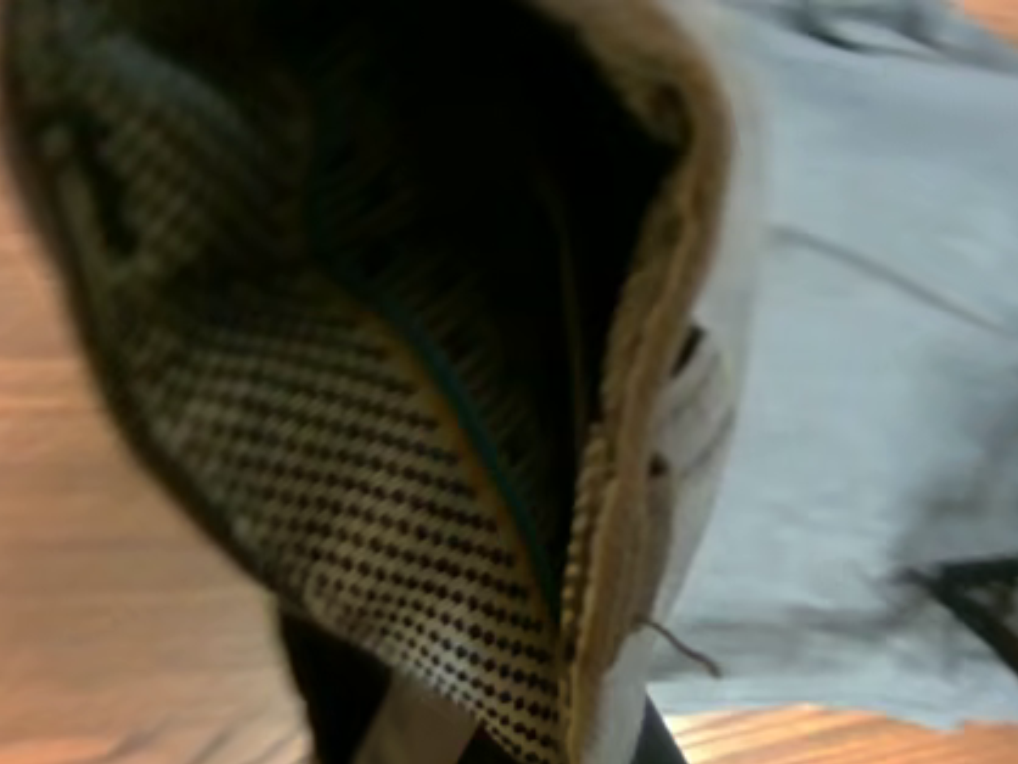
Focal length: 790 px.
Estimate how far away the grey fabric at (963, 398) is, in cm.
36.3
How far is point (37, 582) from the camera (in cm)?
31.5
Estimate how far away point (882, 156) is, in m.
0.314
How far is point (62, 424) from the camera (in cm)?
30.2
